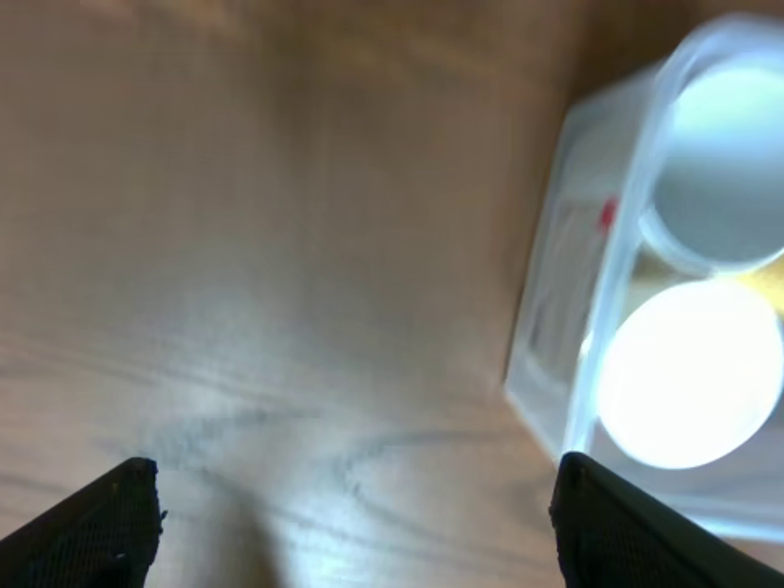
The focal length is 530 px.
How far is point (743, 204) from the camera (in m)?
0.225
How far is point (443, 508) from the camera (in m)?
0.313
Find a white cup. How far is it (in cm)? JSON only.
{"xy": [753, 141], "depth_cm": 22.5}
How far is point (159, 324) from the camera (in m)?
0.275
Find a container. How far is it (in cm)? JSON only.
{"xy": [775, 492], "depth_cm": 33.3}
